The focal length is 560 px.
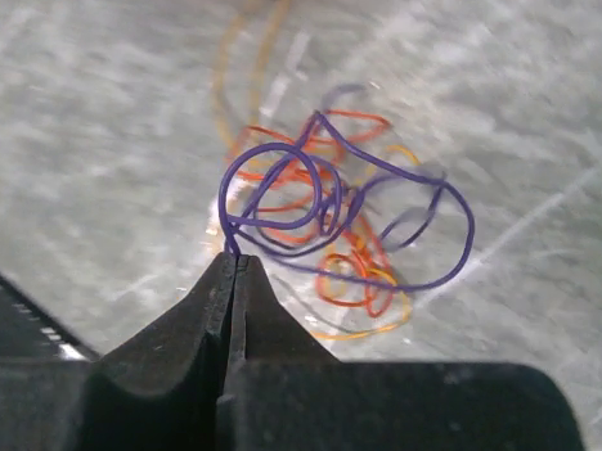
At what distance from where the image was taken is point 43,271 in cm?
33.5

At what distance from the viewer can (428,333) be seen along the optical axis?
25.9cm

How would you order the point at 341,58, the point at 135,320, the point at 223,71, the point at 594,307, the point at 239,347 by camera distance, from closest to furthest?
the point at 239,347
the point at 594,307
the point at 341,58
the point at 223,71
the point at 135,320

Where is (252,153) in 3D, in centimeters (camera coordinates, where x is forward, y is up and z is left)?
(28.3, 3.7, 2.5)

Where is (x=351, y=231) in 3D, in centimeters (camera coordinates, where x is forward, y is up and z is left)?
(26.9, -0.3, -2.3)

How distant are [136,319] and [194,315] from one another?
0.757 ft

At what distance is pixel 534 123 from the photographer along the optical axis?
24.0cm

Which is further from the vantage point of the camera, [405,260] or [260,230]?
[260,230]

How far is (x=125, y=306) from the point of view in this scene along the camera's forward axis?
1.034 feet

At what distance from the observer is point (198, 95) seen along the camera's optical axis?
29.2 centimetres

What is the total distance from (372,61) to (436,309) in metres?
0.118

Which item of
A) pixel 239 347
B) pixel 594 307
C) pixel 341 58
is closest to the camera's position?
pixel 239 347

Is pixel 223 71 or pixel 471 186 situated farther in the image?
pixel 223 71

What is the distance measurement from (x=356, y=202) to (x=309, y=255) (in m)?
0.035

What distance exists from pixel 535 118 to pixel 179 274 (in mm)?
190

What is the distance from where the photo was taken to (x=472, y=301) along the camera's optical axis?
0.828 ft

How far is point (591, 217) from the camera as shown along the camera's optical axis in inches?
9.27

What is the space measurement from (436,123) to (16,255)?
0.871 ft

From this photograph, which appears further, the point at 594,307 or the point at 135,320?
the point at 135,320

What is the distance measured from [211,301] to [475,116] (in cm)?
18.1

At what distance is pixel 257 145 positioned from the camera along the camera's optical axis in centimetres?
28.3

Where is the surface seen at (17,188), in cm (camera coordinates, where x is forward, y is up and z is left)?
(33.9, 2.3, 18.0)

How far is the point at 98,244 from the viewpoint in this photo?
31.9 cm
